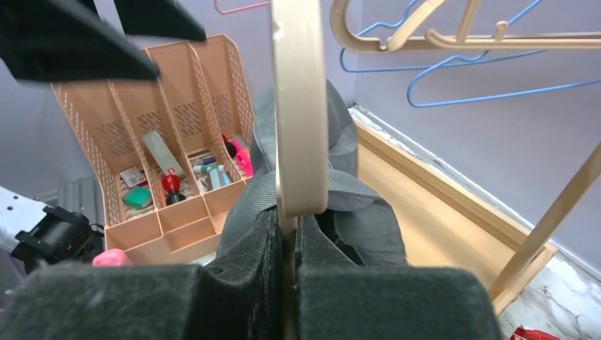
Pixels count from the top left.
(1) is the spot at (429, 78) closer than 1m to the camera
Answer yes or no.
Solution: Yes
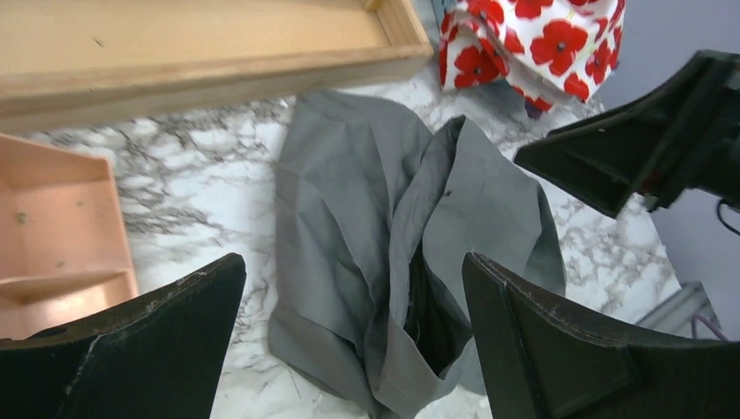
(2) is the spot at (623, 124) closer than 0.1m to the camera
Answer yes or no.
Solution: No
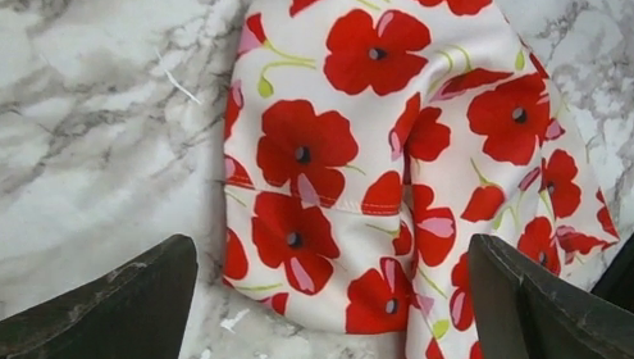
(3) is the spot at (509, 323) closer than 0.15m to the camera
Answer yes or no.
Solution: Yes
